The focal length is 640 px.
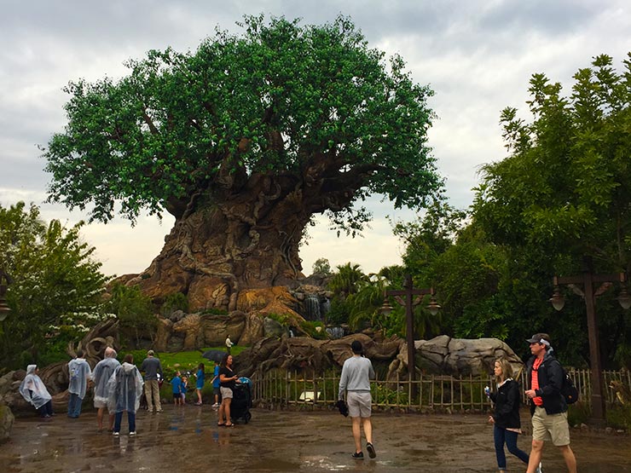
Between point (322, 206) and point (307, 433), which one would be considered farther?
point (322, 206)

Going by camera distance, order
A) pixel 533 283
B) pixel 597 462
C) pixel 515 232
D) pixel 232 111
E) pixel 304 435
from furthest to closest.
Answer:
pixel 232 111 > pixel 533 283 > pixel 515 232 > pixel 304 435 > pixel 597 462

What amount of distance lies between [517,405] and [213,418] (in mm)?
9776

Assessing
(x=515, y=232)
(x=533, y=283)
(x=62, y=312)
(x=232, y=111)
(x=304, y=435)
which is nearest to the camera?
(x=304, y=435)

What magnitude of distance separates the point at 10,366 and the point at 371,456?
17.8 m

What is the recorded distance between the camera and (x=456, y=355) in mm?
18656

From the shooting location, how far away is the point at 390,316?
80.7 feet

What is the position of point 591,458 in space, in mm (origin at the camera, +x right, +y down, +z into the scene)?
(4249, 3415, 9828)

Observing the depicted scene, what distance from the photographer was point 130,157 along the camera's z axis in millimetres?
34750

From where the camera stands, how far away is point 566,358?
1870 cm

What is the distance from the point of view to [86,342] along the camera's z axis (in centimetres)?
2350

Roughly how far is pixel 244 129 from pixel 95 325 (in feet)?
43.7

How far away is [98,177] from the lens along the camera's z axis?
125ft

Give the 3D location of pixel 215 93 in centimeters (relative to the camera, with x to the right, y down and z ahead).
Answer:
(-544, -778, 3466)

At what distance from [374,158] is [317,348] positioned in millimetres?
18513

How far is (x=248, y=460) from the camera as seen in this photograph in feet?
31.9

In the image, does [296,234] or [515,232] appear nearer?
[515,232]

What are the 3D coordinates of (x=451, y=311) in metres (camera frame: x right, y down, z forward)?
(4.76, 2.63, 22.34)

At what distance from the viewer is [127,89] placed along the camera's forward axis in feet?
125

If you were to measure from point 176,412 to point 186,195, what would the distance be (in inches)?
857

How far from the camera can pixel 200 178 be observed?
39219 millimetres

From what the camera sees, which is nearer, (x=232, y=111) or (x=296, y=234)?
(x=232, y=111)

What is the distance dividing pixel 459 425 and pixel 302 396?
4968mm
